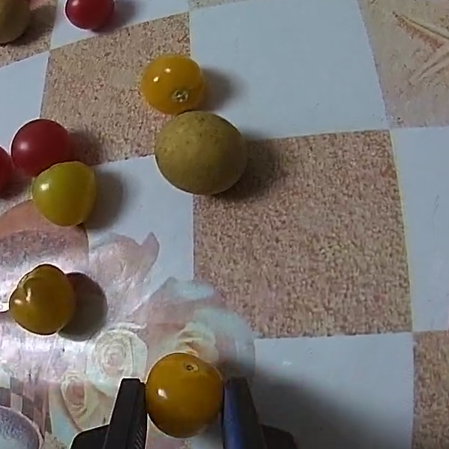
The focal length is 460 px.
**If a hook dragged the red tomato at <40, 146> horizontally until it reached the nearer side edge of the picture, would it move left or right?**
left

**If the items were numbered upward starting from the bottom of the picture, which of the yellow tomato at <185, 387> or the red tomato at <40, 146> gets the smaller number?**
the yellow tomato

**If this photo were rotated 90 degrees counterclockwise, would the red tomato at <40, 146> end up nearer the bottom or top?**
bottom

